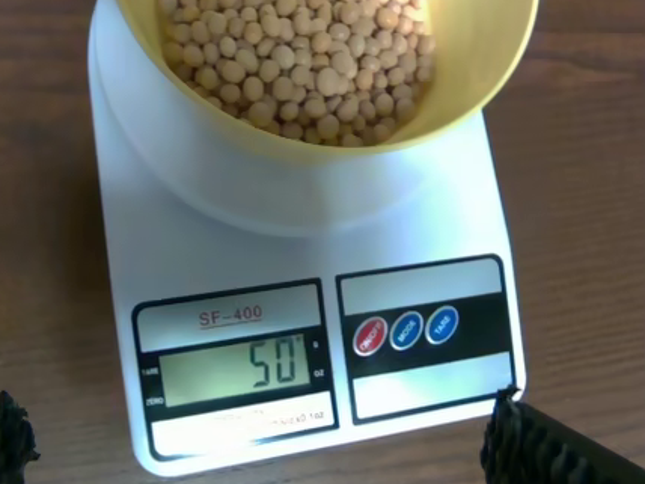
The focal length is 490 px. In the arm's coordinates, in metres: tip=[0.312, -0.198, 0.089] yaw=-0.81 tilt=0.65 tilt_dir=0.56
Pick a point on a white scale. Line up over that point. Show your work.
White scale: at (315, 309)
Going straight down, the gripper lands at: (224, 394)
Error right in the picture ≈ 0.032 m
Error up in the picture ≈ 0.030 m
Picture right, in the arm's axes = (cos(yaw), sin(yaw)) = (cos(-0.81), sin(-0.81)) = (0.689, -0.724)
Picture up, in the arm's axes = (-sin(yaw), cos(yaw)) = (0.724, 0.689)
Move = error right × picture right + error up × picture up = 0.032 × (0.689, -0.724) + 0.030 × (0.724, 0.689) = (0.044, -0.002) m
Target = tip + move = (0.312, -0.198) + (0.044, -0.002) = (0.356, -0.200) m
Length of the move = √(0.044² + (-0.002)²) = 0.044 m
Lined up before the move (within 0.02 m)? 0.044 ≥ 0.02, so no
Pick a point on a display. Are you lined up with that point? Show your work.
Display: at (255, 365)
Going straight down, the gripper lands at: (224, 394)
Error right in the picture ≈ 0.010 m
Error up in the picture ≈ 0.011 m
Picture right, in the arm's axes = (cos(yaw), sin(yaw)) = (cos(-0.81), sin(-0.81)) = (0.689, -0.724)
Picture up, in the arm's axes = (-sin(yaw), cos(yaw)) = (0.724, 0.689)
Move = error right × picture right + error up × picture up = 0.010 × (0.689, -0.724) + 0.011 × (0.724, 0.689) = (0.015, 0.000) m
Target = tip + move = (0.312, -0.198) + (0.015, 0.000) = (0.327, -0.198) m
Length of the move = √(0.015² + 0.000²) = 0.015 m
Lined up (within 0.02 m)? 0.015 < 0.02, so yes
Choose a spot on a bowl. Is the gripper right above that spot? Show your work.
Bowl: at (479, 15)
Going straight down, the gripper lands at: (224, 394)
Error right in the picture ≈ 0.070 m
Error up in the picture ≈ 0.117 m
Picture right, in the arm's axes = (cos(yaw), sin(yaw)) = (cos(-0.81), sin(-0.81)) = (0.689, -0.724)
Picture up, in the arm's axes = (-sin(yaw), cos(yaw)) = (0.724, 0.689)
Move = error right × picture right + error up × picture up = 0.070 × (0.689, -0.724) + 0.117 × (0.724, 0.689) = (0.133, 0.030) m
Target = tip + move = (0.312, -0.198) + (0.133, 0.030) = (0.445, -0.168) m
Length of the move = √(0.133² + 0.030²) = 0.136 m
Lined up (within 0.02 m)? 0.136 ≥ 0.02, so no
